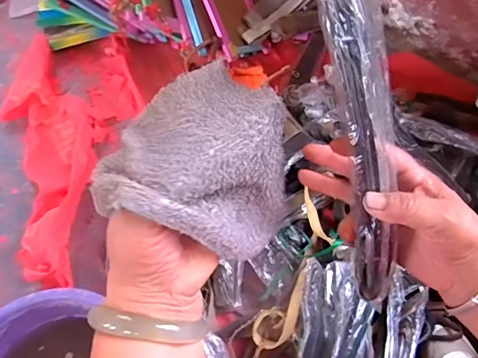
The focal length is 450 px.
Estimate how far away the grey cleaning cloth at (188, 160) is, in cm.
29.6
